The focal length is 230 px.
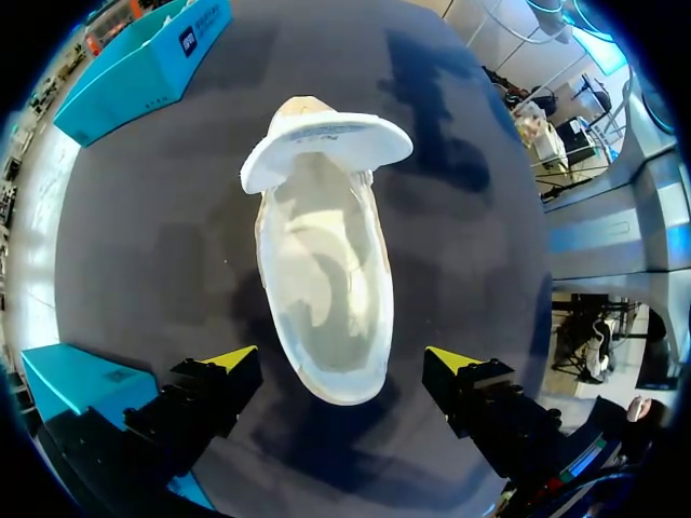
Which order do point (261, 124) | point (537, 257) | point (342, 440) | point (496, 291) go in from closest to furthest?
point (342, 440) < point (261, 124) < point (496, 291) < point (537, 257)

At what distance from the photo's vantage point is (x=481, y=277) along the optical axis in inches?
10.35

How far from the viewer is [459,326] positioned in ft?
0.826

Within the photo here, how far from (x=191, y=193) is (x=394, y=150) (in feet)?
0.803

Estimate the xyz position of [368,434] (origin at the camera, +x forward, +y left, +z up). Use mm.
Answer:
(223, -31, -210)

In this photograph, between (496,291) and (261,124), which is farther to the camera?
(496,291)

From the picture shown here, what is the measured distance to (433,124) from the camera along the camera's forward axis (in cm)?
27.7

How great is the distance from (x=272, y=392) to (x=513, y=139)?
57.7 centimetres

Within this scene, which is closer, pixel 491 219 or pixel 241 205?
pixel 241 205

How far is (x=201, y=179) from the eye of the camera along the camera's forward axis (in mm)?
224

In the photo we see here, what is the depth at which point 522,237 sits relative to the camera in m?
0.283

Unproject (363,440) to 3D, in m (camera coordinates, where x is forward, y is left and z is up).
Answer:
(0.222, -0.025, -0.220)

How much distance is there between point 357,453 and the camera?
0.218 m

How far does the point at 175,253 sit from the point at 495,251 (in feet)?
1.352

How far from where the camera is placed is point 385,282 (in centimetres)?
15.6

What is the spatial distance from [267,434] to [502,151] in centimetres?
55.9

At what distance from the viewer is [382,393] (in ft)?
0.759

